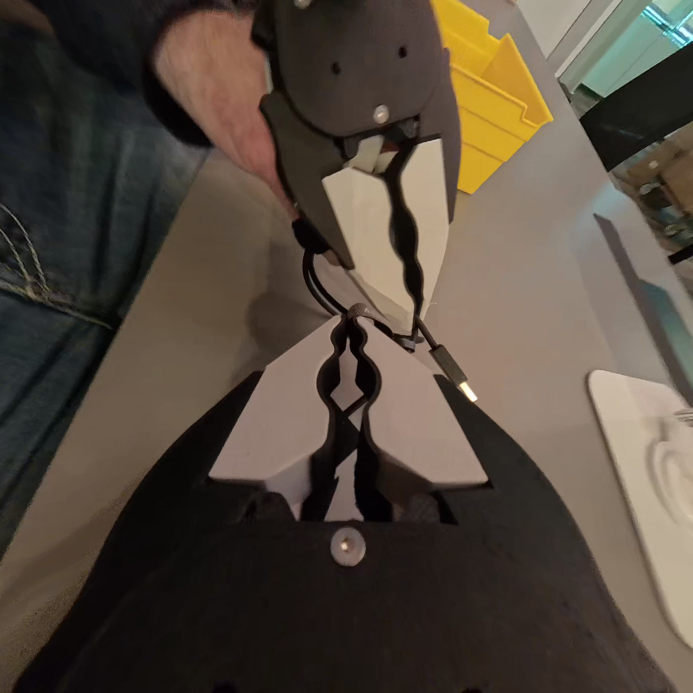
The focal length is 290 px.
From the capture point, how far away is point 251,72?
13.2cm

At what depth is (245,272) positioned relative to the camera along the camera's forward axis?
0.705 feet

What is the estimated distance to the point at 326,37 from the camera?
0.344ft

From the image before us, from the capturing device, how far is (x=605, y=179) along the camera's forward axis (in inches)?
24.65

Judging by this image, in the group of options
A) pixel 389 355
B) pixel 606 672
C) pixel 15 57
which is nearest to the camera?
pixel 606 672

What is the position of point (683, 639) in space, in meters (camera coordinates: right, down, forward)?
(0.252, 0.219, 0.217)

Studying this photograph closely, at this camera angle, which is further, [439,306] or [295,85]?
[439,306]

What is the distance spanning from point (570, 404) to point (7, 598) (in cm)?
39.4

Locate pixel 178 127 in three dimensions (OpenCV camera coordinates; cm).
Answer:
(-10.6, -13.7, 18.2)

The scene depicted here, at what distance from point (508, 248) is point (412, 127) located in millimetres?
289

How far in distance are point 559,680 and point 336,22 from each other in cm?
17.5

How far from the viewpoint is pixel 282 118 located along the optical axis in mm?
111

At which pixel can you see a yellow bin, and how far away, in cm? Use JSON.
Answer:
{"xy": [495, 112], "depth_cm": 28.9}

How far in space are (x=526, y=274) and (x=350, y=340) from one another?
31.9cm

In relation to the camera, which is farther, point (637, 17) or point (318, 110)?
point (637, 17)

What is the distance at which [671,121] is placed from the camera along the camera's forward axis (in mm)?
768

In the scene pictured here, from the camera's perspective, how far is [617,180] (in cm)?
297.5

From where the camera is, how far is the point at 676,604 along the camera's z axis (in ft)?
0.75
